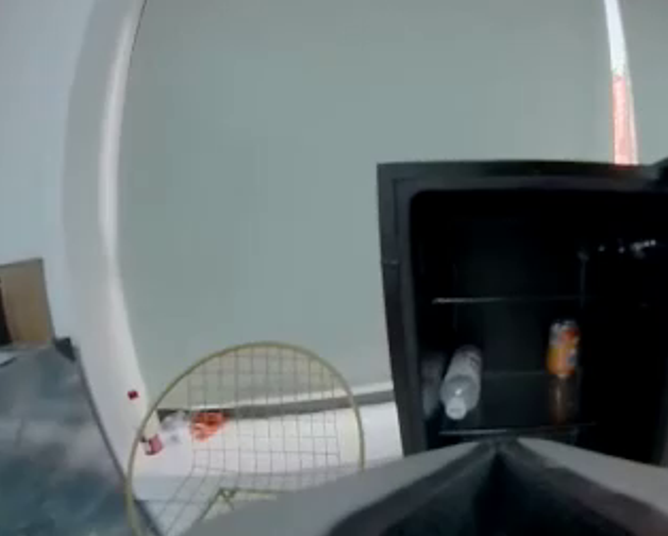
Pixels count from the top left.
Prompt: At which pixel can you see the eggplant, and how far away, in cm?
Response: There isn't an eggplant in this view.

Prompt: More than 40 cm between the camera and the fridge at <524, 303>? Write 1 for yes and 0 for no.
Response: 1

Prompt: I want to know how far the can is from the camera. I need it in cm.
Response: The depth is 49.3 cm.

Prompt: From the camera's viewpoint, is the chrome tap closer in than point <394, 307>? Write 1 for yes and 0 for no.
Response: I can't see the chrome tap here.

